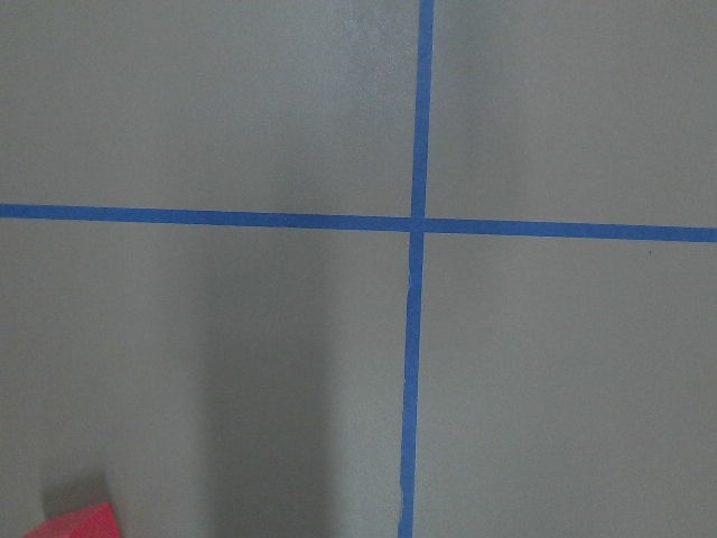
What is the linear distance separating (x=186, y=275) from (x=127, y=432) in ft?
0.394

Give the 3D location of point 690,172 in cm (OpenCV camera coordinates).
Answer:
(23.1, -6.6, 35.9)

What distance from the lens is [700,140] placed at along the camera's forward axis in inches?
14.13

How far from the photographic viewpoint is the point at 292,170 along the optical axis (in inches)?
14.50

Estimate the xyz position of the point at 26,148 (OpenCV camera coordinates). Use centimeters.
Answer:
(-24.2, -8.6, 37.5)

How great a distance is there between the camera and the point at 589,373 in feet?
1.185

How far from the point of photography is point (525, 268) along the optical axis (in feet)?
1.190

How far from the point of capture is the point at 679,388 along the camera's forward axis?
1.179 feet

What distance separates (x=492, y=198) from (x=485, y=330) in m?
0.092

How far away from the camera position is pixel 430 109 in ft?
1.200

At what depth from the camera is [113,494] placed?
14.51 inches

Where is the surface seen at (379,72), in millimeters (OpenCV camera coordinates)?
(14, -138, 367)

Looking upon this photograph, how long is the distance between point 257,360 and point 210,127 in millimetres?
170

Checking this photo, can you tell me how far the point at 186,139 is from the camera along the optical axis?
1.218 feet

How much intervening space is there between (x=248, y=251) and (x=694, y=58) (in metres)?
0.341

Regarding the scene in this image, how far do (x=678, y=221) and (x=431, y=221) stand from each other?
17.1cm

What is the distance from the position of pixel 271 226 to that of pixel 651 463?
31.4cm

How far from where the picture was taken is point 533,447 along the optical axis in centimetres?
36.2
